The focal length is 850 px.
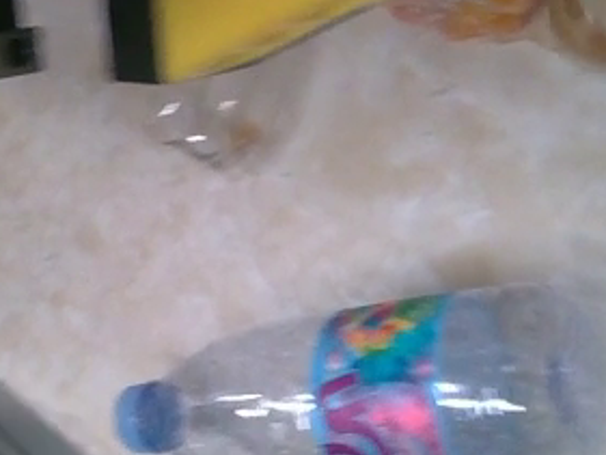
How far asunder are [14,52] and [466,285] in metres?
0.24

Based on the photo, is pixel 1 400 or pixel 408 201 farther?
pixel 1 400

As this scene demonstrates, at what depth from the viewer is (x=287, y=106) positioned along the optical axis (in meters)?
0.43

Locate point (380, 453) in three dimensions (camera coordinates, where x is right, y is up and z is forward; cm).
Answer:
(2.5, -7.6, 28.5)

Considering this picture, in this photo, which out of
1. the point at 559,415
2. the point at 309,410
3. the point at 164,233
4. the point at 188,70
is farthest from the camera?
the point at 164,233

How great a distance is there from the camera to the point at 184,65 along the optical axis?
0.15 m

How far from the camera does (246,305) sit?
0.41 m

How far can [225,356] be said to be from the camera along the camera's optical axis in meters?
0.34

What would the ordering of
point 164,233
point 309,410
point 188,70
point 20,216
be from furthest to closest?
point 20,216 → point 164,233 → point 309,410 → point 188,70

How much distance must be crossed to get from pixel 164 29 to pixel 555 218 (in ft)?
0.77

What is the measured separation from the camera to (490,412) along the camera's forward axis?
27.3 centimetres

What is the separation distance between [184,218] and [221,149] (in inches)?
1.75

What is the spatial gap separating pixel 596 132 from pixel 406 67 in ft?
0.31

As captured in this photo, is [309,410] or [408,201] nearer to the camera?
[309,410]

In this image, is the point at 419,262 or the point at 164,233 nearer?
the point at 419,262

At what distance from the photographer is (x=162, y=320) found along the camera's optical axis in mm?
429

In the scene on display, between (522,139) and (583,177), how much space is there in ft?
0.10

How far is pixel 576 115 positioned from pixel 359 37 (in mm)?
116

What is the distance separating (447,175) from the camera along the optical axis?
14.87 inches

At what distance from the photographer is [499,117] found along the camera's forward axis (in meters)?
0.38

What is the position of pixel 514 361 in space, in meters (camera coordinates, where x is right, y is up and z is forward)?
(0.067, -0.043, 0.280)

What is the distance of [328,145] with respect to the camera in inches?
16.28

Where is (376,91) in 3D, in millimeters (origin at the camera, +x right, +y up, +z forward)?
(33, 64, 409)
